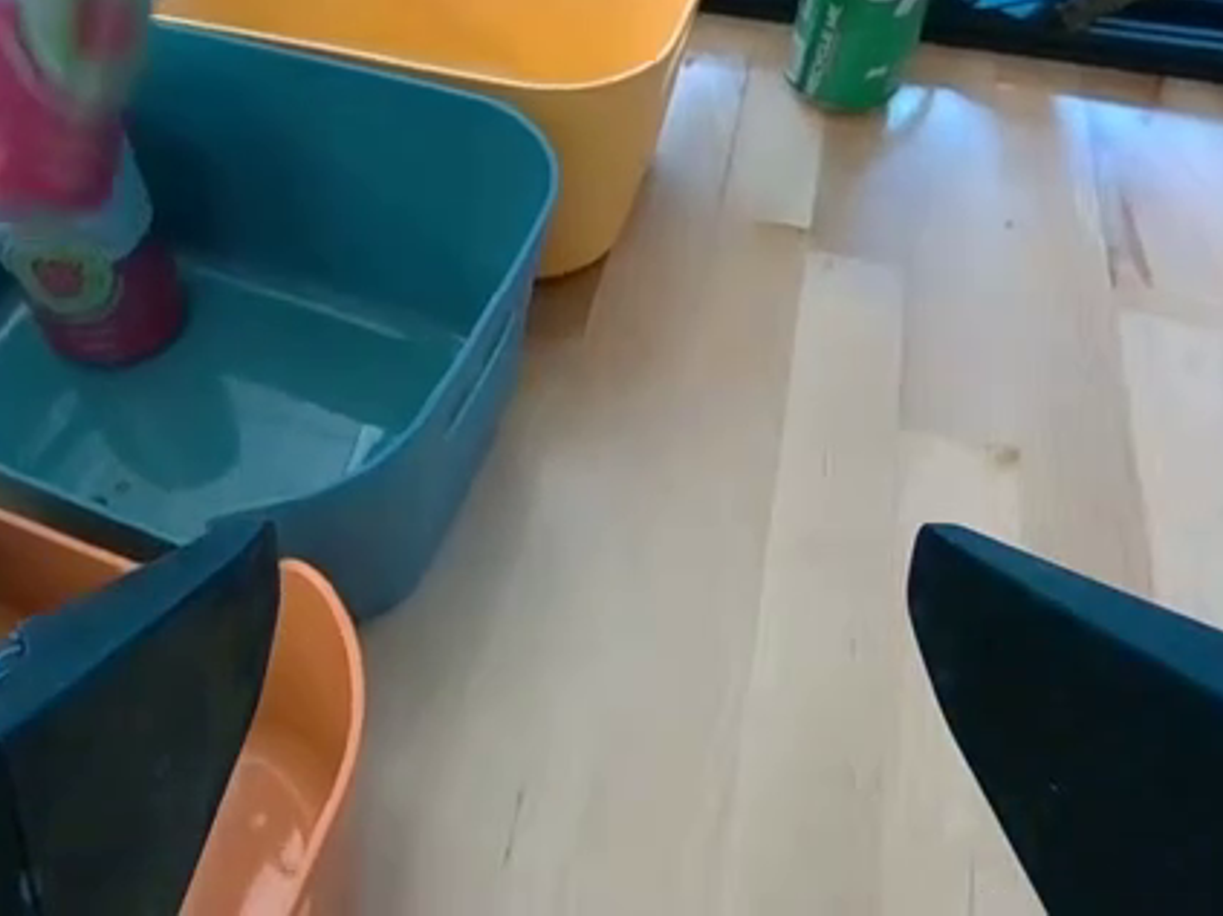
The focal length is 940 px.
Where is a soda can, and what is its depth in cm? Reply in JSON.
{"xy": [88, 264], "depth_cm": 37.4}
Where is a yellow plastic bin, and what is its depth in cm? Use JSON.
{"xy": [550, 33], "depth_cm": 51.9}
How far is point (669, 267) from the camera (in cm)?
45.6
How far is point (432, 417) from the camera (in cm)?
26.6
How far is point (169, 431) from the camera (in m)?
0.40
